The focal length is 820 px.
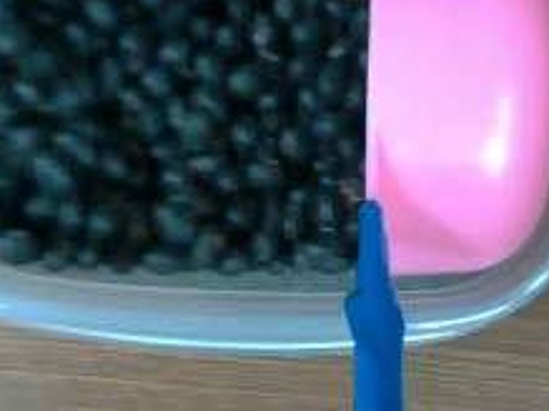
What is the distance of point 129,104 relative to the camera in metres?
0.189

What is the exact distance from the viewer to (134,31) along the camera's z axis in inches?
7.39

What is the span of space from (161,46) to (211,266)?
53 mm

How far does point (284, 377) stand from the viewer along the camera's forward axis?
24.6cm

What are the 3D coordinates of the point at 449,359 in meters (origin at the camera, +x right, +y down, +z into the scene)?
(0.055, 0.048, 0.248)

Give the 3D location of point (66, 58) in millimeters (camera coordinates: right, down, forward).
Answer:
(-44, -32, 185)

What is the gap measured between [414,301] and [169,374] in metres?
0.094

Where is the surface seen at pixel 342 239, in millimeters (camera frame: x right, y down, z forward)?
(18, 9, 207)

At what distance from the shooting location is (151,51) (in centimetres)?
19.1

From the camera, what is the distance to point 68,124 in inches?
7.36

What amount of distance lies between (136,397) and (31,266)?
0.078 metres

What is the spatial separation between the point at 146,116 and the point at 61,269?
0.129ft

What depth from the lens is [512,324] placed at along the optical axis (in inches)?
9.79

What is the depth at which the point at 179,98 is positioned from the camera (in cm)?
19.7

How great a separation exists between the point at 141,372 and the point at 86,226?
0.074m

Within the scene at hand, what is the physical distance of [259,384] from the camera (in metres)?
0.246

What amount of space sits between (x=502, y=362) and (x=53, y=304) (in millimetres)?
140

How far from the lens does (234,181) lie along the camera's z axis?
204mm
